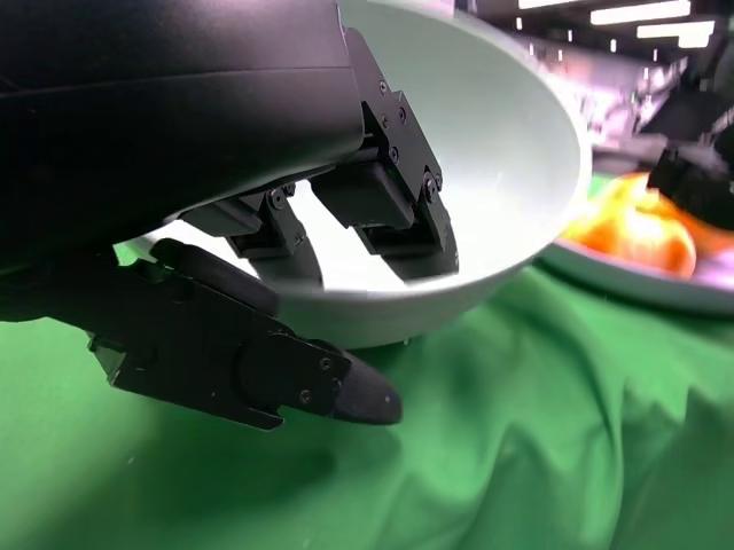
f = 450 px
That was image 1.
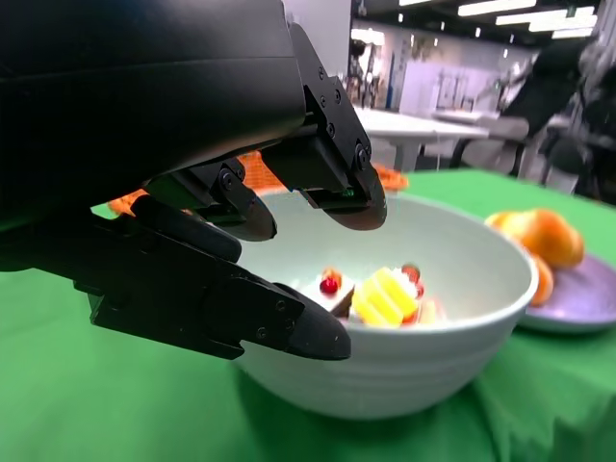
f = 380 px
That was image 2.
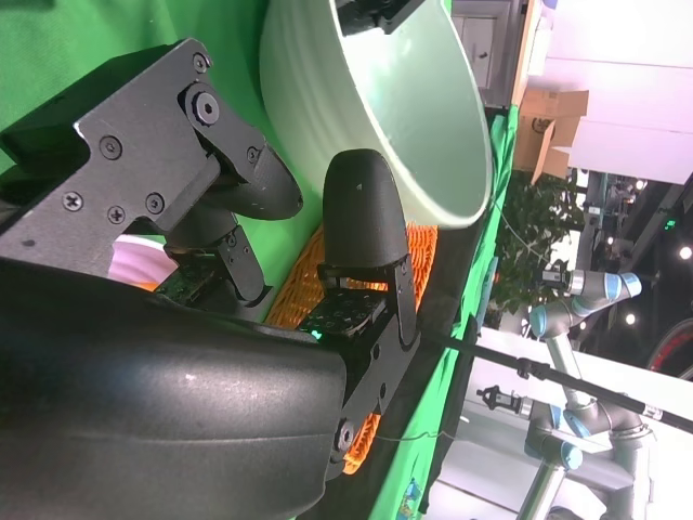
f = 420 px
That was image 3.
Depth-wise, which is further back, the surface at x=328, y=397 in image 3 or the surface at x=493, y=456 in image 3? The surface at x=493, y=456 in image 3.
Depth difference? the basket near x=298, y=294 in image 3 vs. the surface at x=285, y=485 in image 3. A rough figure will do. 31 cm.
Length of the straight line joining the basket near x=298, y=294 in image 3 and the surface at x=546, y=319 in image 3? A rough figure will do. 142 cm.
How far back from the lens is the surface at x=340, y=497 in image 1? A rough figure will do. 13 cm.
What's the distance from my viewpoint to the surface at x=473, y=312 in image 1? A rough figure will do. 24 cm.
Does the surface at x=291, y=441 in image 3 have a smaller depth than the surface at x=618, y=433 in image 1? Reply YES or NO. YES.
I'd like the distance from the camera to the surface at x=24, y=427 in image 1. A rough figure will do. 14 cm.
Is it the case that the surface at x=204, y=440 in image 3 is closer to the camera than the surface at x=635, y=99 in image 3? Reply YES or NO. YES.
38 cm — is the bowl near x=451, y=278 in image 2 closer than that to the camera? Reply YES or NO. YES.
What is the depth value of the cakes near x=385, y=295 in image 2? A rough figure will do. 24 cm.
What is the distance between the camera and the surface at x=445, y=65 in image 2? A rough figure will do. 495 cm.
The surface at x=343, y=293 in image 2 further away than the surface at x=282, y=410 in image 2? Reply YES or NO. YES.
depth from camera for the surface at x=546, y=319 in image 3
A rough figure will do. 154 cm.
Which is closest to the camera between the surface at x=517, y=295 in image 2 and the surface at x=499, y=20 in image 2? The surface at x=517, y=295 in image 2.
